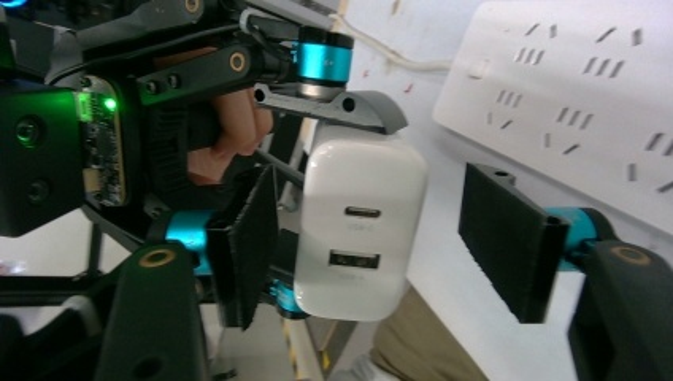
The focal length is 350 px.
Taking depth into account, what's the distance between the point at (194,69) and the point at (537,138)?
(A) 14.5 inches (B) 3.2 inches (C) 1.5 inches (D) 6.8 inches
D

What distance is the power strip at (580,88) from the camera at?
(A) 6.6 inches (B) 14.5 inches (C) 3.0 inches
A

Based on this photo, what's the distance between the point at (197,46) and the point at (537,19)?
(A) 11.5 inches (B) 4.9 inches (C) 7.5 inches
C

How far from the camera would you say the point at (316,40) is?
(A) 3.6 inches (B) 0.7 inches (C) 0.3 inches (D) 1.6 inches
A

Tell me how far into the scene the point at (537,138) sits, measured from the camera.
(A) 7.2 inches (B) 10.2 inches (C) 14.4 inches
A

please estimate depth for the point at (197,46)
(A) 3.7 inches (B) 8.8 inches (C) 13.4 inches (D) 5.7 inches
A

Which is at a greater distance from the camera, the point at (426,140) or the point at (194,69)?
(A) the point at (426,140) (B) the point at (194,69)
A

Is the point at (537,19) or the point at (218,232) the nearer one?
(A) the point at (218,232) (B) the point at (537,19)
A

